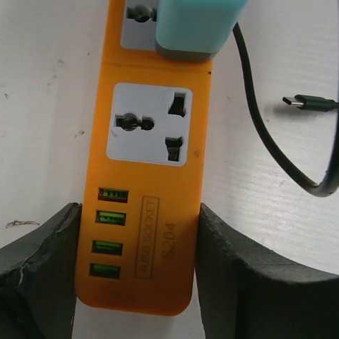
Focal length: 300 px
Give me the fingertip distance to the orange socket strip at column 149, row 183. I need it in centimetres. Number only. 2.6
